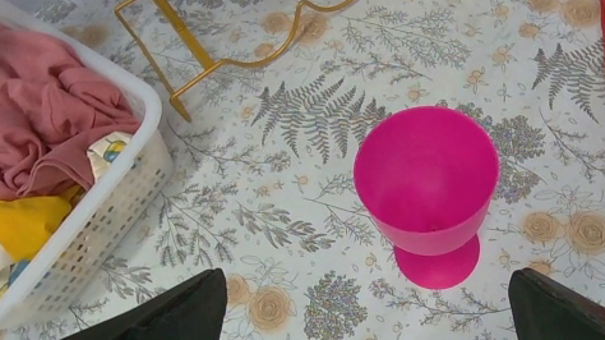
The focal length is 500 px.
From the hand's current position, the pink cup at <426, 166> is to the right.
Only counting the approach direction, the pink cup at <426, 166> is forward of the fingertip plane by 17.8 centimetres.
